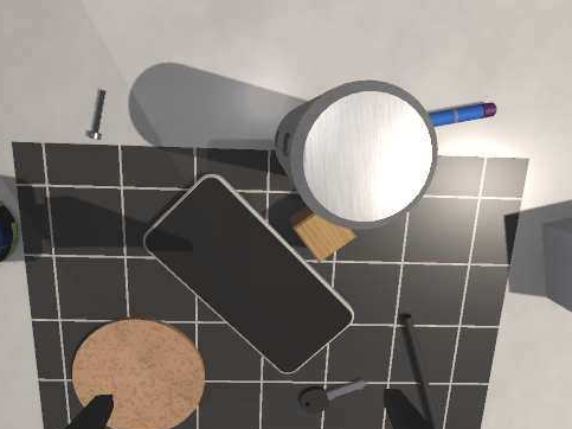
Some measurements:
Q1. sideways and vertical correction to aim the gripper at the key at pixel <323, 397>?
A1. Right 55 millimetres / down 113 millimetres

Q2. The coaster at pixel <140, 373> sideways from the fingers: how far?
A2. Left 90 millimetres

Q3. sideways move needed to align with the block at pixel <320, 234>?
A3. Right 43 millimetres

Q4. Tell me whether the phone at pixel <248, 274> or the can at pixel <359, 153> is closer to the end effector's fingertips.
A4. The can

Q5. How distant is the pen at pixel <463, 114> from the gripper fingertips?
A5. 222 millimetres

